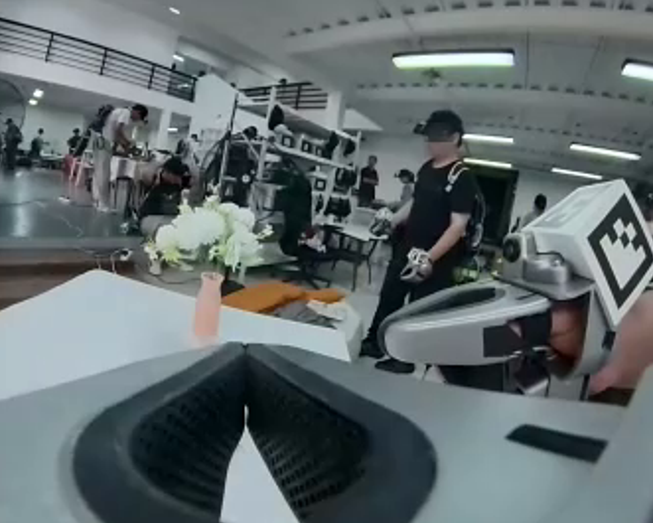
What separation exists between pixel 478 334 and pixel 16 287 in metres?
2.417

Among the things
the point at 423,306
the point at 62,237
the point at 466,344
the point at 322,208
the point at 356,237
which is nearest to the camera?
the point at 466,344

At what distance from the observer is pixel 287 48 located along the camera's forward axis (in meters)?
3.090

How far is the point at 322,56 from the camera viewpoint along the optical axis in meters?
3.319

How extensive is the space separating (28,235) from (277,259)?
2.552 m

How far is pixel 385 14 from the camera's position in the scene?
7.887 feet

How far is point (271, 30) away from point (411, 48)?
164.8 cm

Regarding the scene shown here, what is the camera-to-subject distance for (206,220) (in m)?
0.481

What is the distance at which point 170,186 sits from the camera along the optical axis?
2.531 m

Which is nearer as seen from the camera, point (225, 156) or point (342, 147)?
point (225, 156)

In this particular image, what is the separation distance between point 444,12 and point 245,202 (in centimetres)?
269.5

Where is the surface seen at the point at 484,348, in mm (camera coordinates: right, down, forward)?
(97, 54, 184)

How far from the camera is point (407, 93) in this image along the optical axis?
13.533 feet

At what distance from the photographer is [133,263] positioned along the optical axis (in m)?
2.244

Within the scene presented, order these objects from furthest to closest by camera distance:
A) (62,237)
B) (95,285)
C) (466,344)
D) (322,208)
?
(322,208) → (62,237) → (95,285) → (466,344)

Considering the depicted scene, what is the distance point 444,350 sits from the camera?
7.50 inches

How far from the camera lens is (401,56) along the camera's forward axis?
2581 mm

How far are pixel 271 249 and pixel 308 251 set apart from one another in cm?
46.2

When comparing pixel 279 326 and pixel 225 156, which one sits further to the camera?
pixel 225 156

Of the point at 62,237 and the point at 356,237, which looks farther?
the point at 356,237

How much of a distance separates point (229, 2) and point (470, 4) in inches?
92.76

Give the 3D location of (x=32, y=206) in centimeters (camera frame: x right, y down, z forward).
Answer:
(-334.2, -48.5, 232.9)

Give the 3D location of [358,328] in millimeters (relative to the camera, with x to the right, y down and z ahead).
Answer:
(217, 452, 2090)
